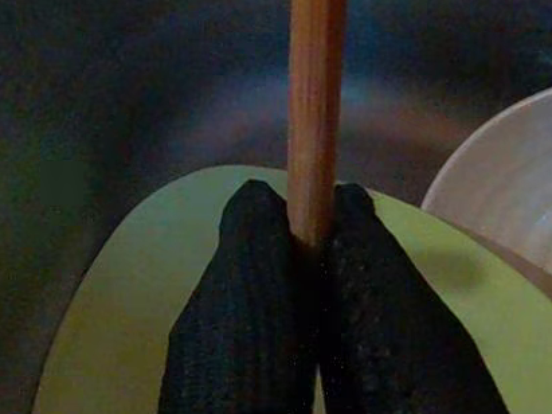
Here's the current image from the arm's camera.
Operator: which of pixel x=535, y=207 and the chopsticks does the camera see from farther away
Robot: pixel x=535, y=207
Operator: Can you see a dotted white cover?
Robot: Nope.
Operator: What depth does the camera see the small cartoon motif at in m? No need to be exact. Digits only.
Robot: Small cartoon motif not found.
